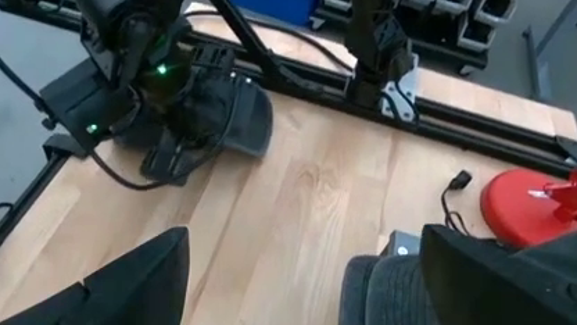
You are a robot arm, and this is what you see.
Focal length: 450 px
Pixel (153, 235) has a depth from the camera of 535 millimeters.
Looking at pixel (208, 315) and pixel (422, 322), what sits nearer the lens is pixel (422, 322).
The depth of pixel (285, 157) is 659 millimeters.
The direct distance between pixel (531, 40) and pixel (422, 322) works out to 2903 millimeters.
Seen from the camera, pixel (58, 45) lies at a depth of 2090 millimeters.
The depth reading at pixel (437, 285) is 98 millimeters.
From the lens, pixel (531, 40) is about 2738 millimeters away.
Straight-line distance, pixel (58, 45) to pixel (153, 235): 1936 millimeters.
